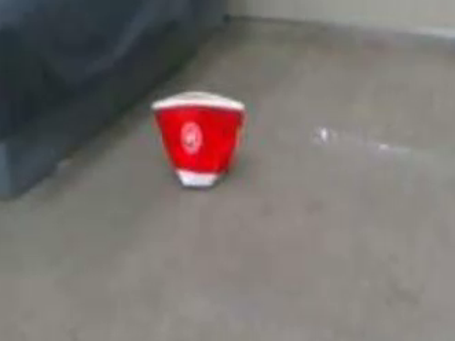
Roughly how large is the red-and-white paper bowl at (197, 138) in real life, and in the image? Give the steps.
Physical span: about 12.4 cm
Opposite edges: (167, 149), (241, 124)
Apparent span = sqrt((241 - 167)^2 + (149 - 124)^2) = 78 px
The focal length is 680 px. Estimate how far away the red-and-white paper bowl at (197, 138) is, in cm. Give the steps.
Depth = focal length * physical span / apparent span = 680 * 12.4 / 78 = 108.1 cm
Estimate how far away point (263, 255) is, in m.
0.930
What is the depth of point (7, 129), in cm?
104.8
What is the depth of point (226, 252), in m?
0.947
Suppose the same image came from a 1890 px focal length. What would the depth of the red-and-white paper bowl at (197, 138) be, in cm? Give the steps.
Depth = focal length * physical span / apparent span = 1890 * 12.4 / 78 = 300.5 cm
